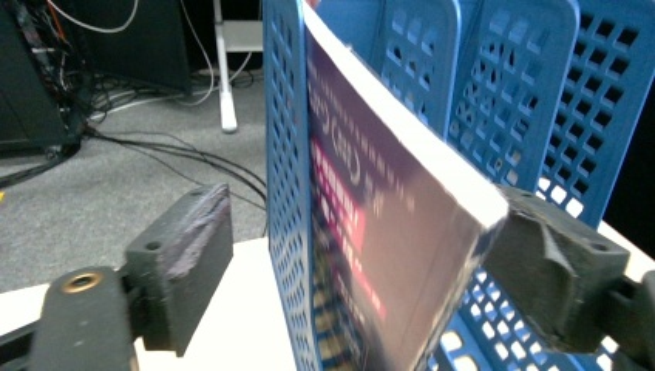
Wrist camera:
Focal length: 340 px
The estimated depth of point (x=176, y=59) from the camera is 1466 mm.
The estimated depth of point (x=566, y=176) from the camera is 314 mm.
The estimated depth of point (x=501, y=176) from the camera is 262 mm.
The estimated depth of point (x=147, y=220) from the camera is 1164 mm.
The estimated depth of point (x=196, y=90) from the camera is 1873 mm.
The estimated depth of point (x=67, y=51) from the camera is 1504 mm.
